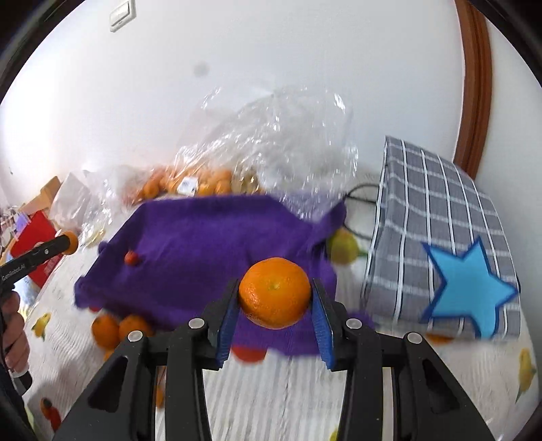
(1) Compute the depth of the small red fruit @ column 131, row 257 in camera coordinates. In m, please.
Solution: 0.257 m
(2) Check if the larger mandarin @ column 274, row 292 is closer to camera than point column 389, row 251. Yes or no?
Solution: yes
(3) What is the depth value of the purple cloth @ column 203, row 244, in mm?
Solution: 287 mm
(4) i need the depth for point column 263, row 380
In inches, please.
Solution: 5.9 in
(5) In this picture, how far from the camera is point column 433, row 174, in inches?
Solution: 10.3 in
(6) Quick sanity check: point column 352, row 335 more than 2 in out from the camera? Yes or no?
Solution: yes
